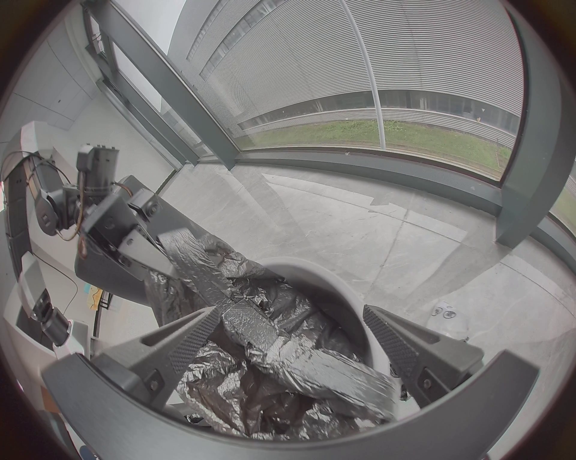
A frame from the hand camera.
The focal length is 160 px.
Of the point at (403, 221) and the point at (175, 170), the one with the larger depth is the point at (175, 170).
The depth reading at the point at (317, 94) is 0.389m.
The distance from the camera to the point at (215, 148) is 0.971m.
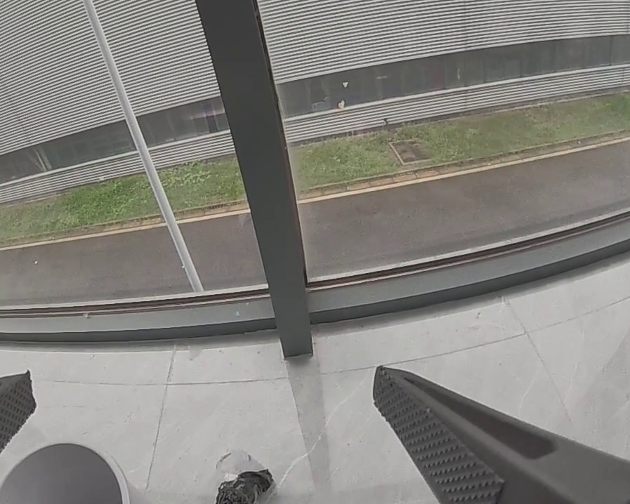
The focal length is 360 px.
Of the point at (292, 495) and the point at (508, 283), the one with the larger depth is the point at (508, 283).
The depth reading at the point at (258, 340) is 0.834m.
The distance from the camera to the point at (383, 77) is 0.575m.
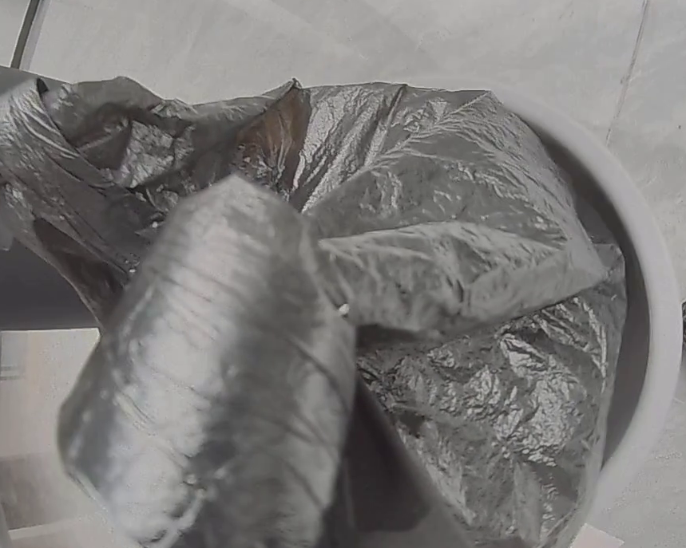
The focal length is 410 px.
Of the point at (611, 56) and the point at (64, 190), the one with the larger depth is the point at (611, 56).
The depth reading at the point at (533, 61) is 0.347m.
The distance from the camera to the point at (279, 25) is 0.568m.
